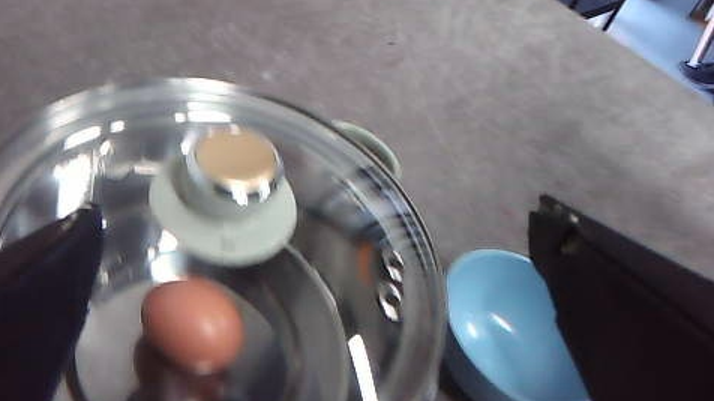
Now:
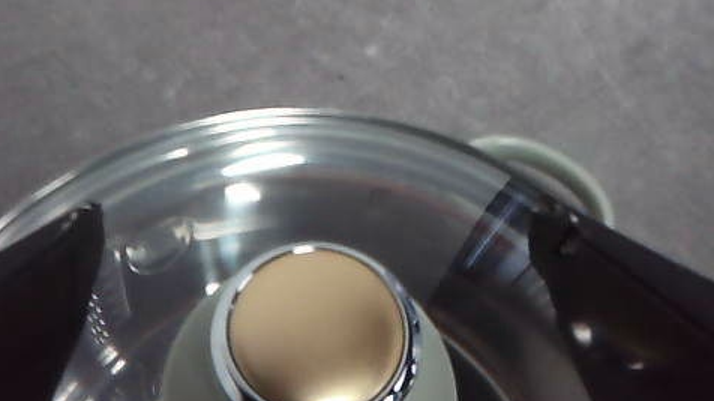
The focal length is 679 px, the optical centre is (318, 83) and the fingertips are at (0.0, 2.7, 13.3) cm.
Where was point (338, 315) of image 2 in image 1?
[247, 158]
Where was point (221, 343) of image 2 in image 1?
[192, 162]
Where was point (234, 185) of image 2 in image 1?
[181, 127]
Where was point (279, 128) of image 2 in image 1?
[213, 95]
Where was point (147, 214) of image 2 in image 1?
[125, 133]
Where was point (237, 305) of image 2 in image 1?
[198, 150]
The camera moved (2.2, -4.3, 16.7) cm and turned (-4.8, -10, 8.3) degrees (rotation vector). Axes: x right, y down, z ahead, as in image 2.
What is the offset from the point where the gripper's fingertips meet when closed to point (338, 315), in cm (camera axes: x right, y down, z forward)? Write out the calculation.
Match in image 1: (247, 158)
Lens distortion: small
Corrected for the turn = (247, 158) rotated by (4.8, 10, -8.3) degrees = (373, 102)
Disparity in y = 102 - 315 = -213 px
Pixels from centre = 102 - 83 = 19 px
Depth = (focal length × move down - pixels from centre × move ahead) / disparity = (679 × (-4.3) - 19 × 16.7) / (-213) = (-2919.7 - 317.3) / (-213) = -3237 / (-213) = 15.2 cm
Right of the camera = (x - centre x) × depth / focal length = (338 - 318) × 15.2 / 679 = 0.4 cm
Down from the camera = (y - centre y) × depth / focal length = (315 - 83) × 15.2 / 679 = 5.2 cm
From the fingertips = (right, down, depth) - fingertips = (0.4, 5.2, 15.2) - (0.0, 2.7, 13.3) = (0.4, 2.5, 1.9) cm
If I closed now, would that point be between the fingertips? no
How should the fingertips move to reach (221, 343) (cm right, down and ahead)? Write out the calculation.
Match in image 1: (192, 162)
Lens distortion: small
Corrected for the turn = (192, 162) rotated by (4.8, 10, -8.3) degrees = (320, 113)
Disparity in y = 113 - 343 = -230 px
Pixels from centre = 113 - 83 = 30 px
Depth = (focal length × move down - pixels from centre × move ahead) / disparity = (679 × (-4.3) - 30 × 16.7) / (-230) = (-2919.7 - 501) / (-230) = -3420.7 / (-230) = 14.9 cm
Right of the camera = (x - centre x) × depth / focal length = (221 - 318) × 14.9 / 679 = -2.1 cm
Down from the camera = (y - centre y) × depth / focal length = (343 - 83) × 14.9 / 679 = 5.7 cm
From the fingertips = (right, down, depth) - fingertips = (-2.1, 5.7, 14.9) - (0.0, 2.7, 13.3) = (-2.1, 3.0, 1.6) cm
If I closed now, would that point be between the fingertips? no
